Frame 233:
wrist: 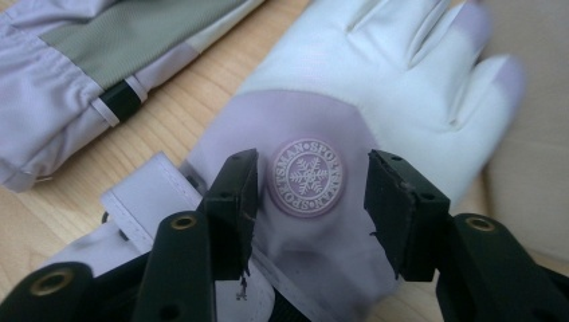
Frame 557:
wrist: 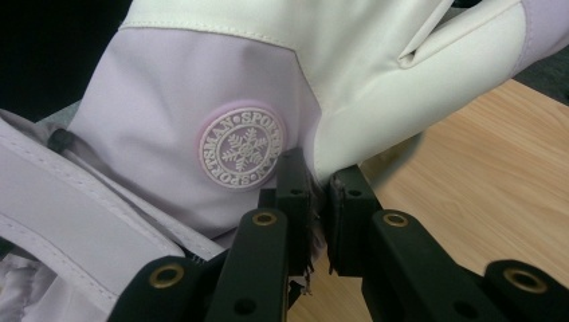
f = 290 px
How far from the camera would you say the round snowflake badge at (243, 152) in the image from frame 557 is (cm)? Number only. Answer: 9
